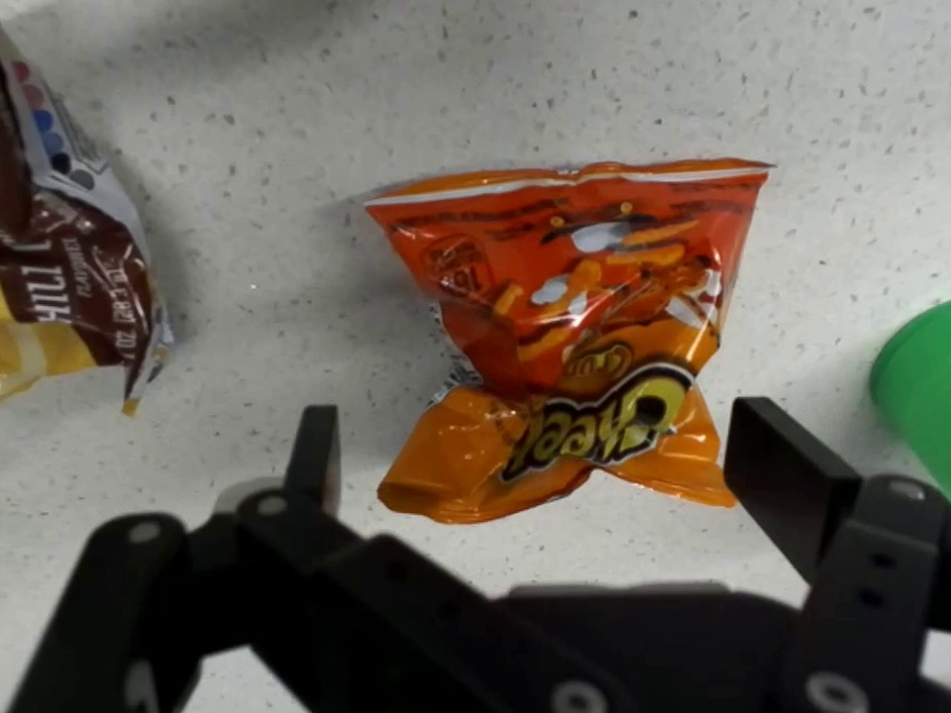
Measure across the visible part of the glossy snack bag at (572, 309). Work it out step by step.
Physical size ≈ 9.1 cm
Edges: (566, 170), (580, 484)
Size in pixels = √((580 − 566)² + (484 − 170)²) = 314 px
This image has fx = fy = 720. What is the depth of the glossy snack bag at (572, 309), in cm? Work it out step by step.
Distance from the camera = focal length × physical size ÷ size in pixels = 720 × 9.1 ÷ 314 = 20.9 cm
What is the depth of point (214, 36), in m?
0.186
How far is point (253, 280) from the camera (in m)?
0.228
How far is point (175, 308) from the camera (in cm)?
23.1
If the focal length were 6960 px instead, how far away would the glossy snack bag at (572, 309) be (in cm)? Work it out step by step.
Distance from the camera = focal length × physical size ÷ size in pixels = 6960 × 9.1 ÷ 314 = 201.7 cm
